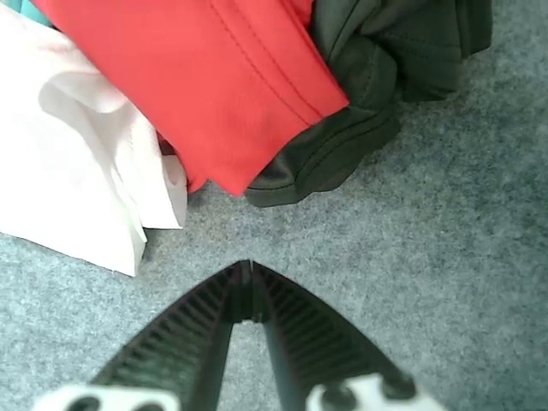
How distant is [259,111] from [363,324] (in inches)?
4.78

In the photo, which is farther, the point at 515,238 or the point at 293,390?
the point at 515,238

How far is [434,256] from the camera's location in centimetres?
18.4

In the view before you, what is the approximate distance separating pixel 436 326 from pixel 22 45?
0.664 feet

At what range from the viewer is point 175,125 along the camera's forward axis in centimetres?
13.5

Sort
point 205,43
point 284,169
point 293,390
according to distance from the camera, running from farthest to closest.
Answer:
point 284,169, point 205,43, point 293,390

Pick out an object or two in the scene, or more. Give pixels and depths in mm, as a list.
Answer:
- olive shirt (377, 77): 148 mm
- red shirt (214, 77): 121 mm
- white shirt (68, 171): 149 mm

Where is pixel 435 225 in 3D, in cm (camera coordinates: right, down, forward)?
(8.0, 1.1, 18.2)

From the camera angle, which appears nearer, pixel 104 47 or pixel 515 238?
pixel 104 47

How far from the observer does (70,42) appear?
0.427 feet

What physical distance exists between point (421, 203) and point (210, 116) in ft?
0.358

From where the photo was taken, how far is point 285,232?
0.625 feet

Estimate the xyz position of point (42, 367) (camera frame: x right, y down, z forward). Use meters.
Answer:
(-0.119, 0.088, 0.208)

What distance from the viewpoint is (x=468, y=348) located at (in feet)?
0.617

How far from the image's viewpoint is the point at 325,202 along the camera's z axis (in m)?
0.187

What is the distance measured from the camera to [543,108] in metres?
0.169

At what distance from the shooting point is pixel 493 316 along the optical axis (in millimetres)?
185

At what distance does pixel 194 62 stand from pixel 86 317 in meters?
0.150
